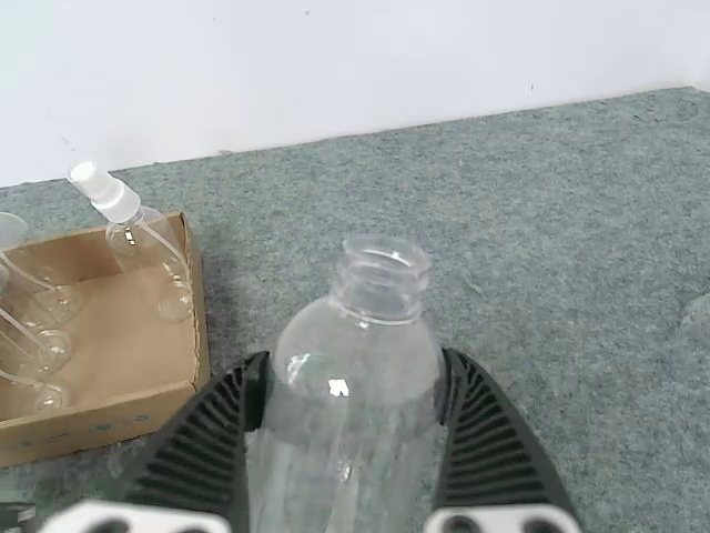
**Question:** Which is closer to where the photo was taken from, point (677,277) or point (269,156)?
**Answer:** Point (677,277).

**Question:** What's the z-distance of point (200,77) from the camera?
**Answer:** 466mm.

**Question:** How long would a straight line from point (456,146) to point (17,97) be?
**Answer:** 408mm.

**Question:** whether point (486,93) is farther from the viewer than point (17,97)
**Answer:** Yes.

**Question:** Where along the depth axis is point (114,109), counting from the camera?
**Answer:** 471mm.

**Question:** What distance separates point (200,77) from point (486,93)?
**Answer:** 299mm.

